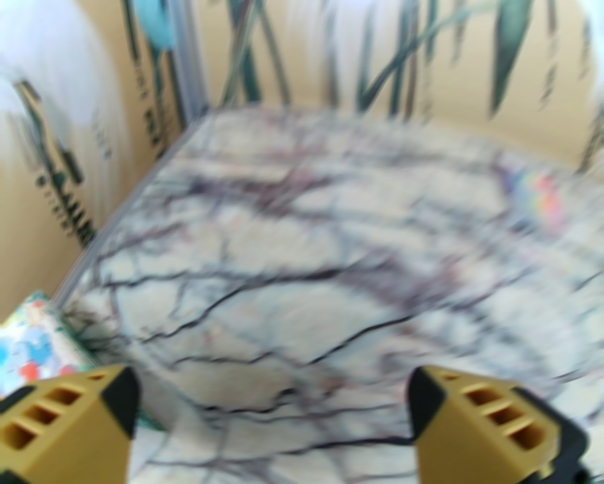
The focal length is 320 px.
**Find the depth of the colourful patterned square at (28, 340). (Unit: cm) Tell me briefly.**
The camera is 14.8 cm from the colourful patterned square at (28, 340).

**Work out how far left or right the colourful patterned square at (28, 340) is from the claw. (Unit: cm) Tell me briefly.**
Best guess: 15.5 cm left.

